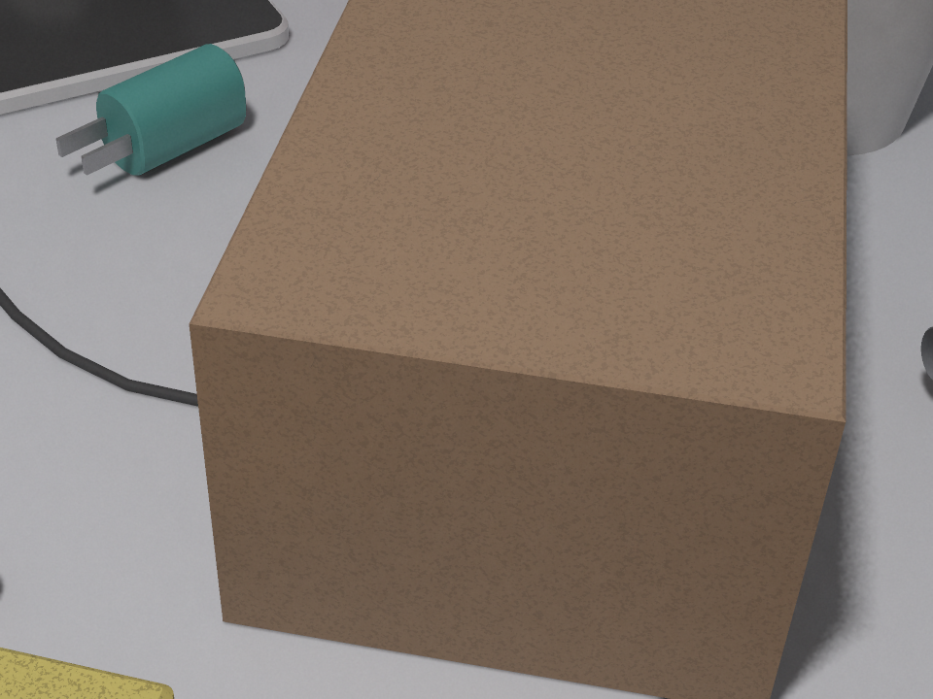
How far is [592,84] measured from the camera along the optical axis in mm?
359

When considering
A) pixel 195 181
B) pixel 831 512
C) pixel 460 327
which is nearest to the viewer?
pixel 460 327

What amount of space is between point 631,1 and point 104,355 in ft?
0.550

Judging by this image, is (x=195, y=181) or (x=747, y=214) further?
(x=195, y=181)

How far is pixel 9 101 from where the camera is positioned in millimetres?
500

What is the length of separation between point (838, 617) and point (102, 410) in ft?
0.629

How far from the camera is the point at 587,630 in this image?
0.331 m

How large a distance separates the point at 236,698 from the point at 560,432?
10.1 cm

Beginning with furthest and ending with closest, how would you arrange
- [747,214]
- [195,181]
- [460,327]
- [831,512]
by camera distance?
[195,181] > [831,512] > [747,214] > [460,327]

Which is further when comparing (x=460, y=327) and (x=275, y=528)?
(x=275, y=528)

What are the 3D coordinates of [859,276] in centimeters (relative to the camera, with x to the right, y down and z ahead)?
(11.5, -2.2, 45.5)

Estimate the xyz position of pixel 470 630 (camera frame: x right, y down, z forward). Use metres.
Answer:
(0.001, 0.061, 0.338)

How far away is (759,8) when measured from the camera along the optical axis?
0.388 m

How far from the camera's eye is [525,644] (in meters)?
0.337

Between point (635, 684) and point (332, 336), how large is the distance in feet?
0.360

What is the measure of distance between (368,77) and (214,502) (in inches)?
4.13

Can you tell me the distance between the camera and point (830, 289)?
12.03 inches

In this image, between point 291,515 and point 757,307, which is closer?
point 757,307

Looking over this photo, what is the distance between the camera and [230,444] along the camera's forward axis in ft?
1.026

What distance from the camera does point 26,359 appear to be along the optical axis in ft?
1.367

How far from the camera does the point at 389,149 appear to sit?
1.104 ft

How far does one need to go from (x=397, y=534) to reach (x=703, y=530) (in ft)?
0.208

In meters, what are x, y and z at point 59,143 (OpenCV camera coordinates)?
(-0.122, -0.062, 0.465)
